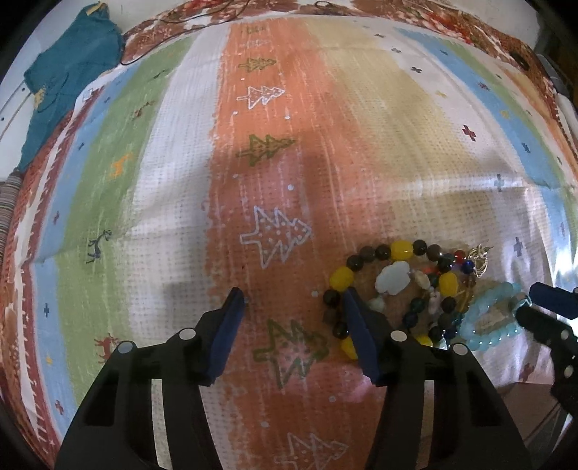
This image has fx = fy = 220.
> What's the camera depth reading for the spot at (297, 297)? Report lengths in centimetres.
11.7
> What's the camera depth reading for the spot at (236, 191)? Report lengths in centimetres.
13.7
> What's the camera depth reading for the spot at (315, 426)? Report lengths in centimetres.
8.9
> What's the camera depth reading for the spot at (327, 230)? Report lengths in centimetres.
12.8
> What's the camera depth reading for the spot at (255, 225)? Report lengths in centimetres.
13.0
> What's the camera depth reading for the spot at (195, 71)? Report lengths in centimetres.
19.3
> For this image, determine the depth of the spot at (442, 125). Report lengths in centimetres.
14.8
